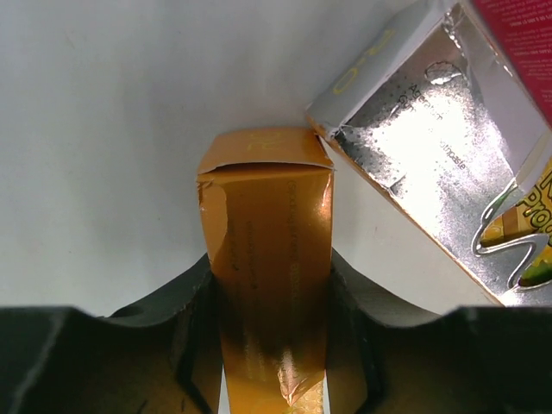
| the spot at pixel (527, 225) observed depth | 111 mm |
| lens-to-spot at pixel (240, 32) distance | 117 mm |
| estimated depth of the spot at pixel (448, 63) | 88 mm |
| the spot at pixel (358, 366) distance to camera | 65 mm |
